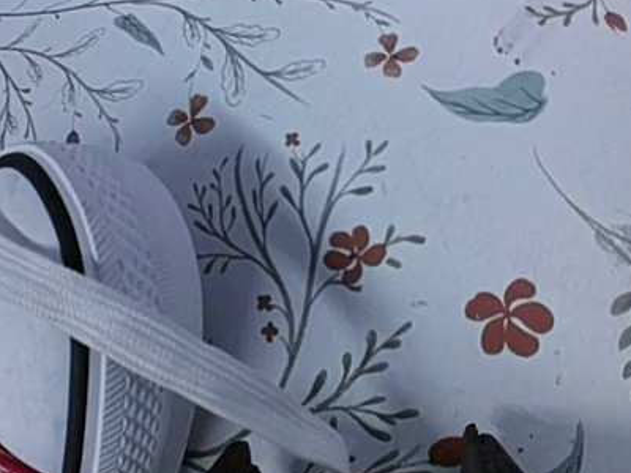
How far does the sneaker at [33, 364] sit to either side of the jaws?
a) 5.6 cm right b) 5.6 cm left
b)
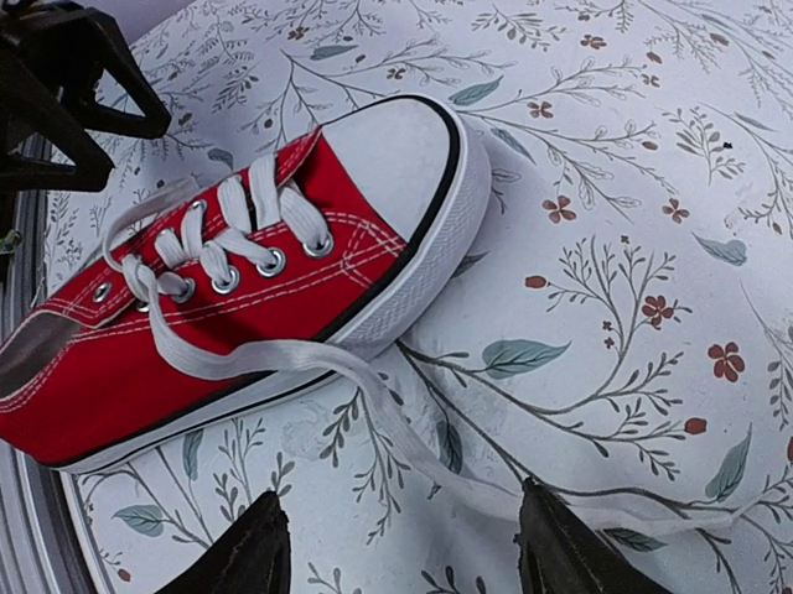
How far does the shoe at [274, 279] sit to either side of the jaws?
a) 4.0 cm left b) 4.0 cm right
a)
